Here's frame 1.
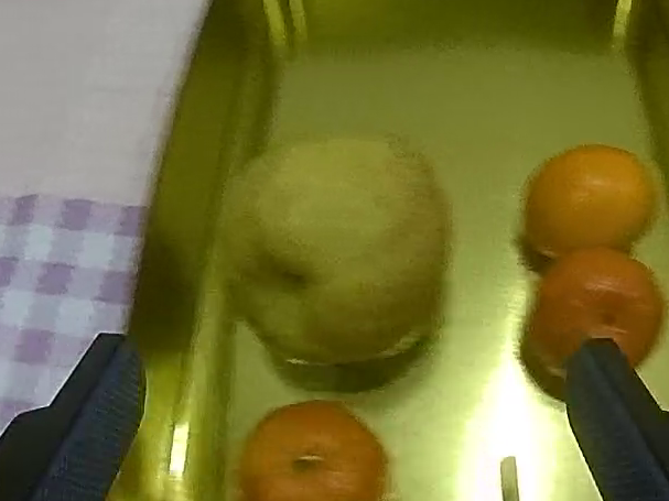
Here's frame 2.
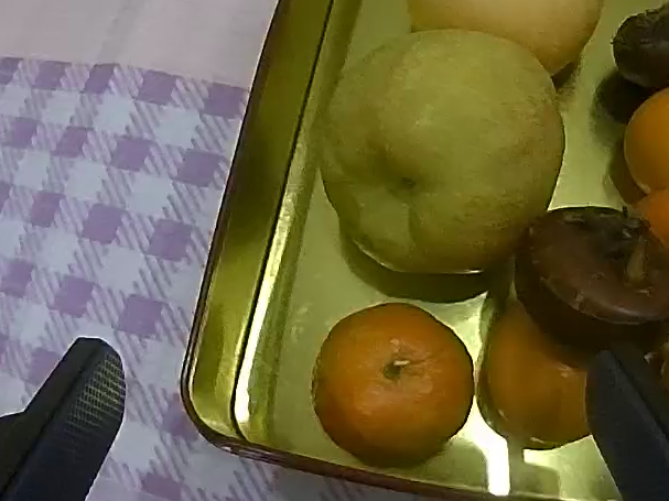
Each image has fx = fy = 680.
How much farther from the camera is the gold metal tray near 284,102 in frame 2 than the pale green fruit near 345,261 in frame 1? 1.4 in
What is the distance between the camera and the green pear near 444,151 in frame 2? 5.8 in
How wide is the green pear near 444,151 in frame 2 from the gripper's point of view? 2.4 in
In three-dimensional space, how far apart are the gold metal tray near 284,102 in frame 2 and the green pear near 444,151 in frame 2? 2.4 in
